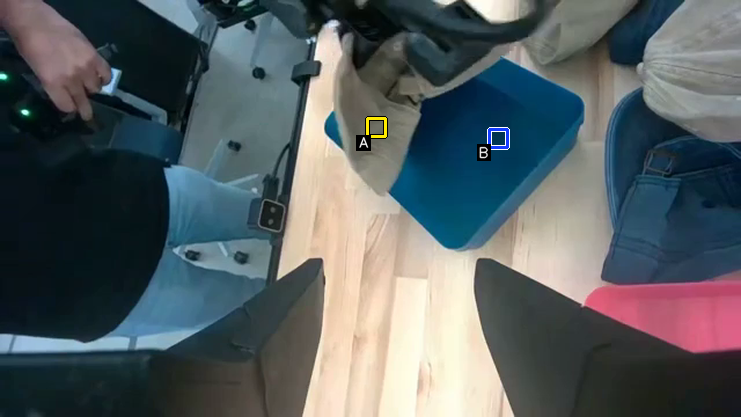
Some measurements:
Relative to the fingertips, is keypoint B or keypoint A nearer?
keypoint A
